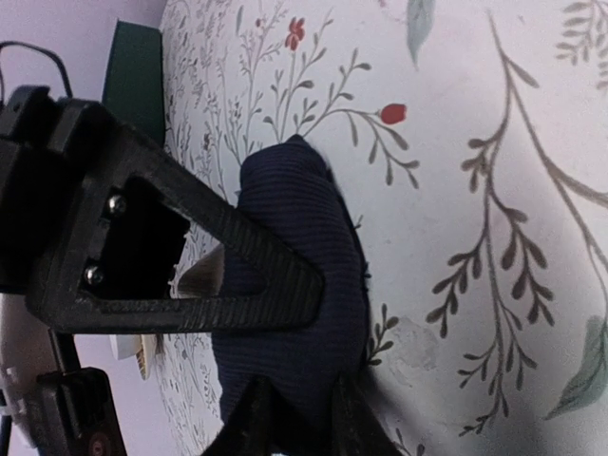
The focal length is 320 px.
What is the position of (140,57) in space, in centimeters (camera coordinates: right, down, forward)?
(-23.9, -24.6, 39.8)

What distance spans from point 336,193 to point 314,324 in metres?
0.047

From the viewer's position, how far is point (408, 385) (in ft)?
0.298

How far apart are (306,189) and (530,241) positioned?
6.9 cm

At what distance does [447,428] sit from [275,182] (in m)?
0.095

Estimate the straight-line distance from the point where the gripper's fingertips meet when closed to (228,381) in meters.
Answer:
0.024

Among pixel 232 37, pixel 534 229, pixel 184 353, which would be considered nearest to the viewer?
pixel 534 229

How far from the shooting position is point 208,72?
0.238 meters

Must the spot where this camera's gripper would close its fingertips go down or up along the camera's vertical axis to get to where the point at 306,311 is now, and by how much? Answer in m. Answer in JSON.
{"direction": "up", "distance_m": 0.026}

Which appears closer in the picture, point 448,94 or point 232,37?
point 448,94

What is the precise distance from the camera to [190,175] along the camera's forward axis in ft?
0.298

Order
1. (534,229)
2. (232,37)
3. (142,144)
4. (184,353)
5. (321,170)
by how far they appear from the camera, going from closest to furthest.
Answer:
(534,229), (142,144), (321,170), (232,37), (184,353)

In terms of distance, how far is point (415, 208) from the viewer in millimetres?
90

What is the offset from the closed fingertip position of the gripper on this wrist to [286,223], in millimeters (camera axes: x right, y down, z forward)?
(-5, -52, 8)

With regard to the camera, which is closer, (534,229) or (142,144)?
(534,229)

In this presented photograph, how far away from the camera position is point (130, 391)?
1.562ft

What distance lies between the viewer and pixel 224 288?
0.101 metres

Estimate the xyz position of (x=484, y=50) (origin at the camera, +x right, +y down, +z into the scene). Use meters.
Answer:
(0.048, -0.045, 0.068)

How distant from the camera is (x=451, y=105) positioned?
3.08 inches

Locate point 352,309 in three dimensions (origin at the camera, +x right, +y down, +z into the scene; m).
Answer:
(0.016, 0.027, 0.098)

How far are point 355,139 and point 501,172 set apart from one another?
5.3 cm

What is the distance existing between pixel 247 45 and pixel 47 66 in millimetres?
679

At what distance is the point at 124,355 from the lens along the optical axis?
0.402m

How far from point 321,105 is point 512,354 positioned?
10.9 cm

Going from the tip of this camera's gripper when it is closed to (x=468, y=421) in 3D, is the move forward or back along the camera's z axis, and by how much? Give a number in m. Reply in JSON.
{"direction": "back", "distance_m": 0.022}

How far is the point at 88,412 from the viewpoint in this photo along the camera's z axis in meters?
0.089
